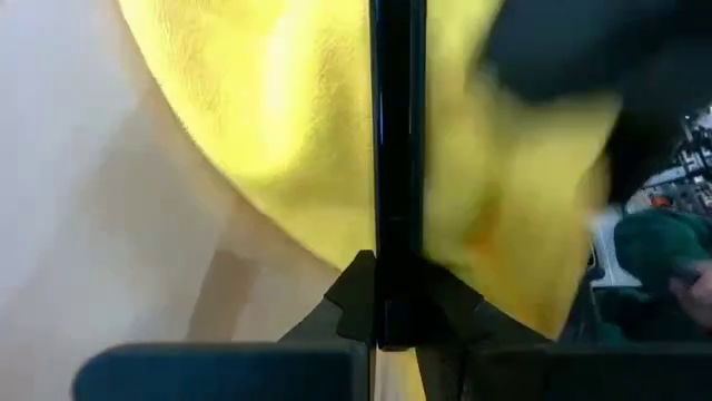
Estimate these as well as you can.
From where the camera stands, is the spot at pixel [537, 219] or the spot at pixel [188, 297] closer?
spot at pixel [537, 219]
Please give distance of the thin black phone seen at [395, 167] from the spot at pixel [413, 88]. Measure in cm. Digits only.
1.8
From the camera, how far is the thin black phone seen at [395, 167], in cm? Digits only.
8.3
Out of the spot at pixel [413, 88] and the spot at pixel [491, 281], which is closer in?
spot at pixel [413, 88]
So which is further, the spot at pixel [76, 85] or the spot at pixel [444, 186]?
spot at pixel [76, 85]
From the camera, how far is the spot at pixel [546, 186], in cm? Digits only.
9.7
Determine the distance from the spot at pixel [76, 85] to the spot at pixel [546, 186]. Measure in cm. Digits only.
15.7
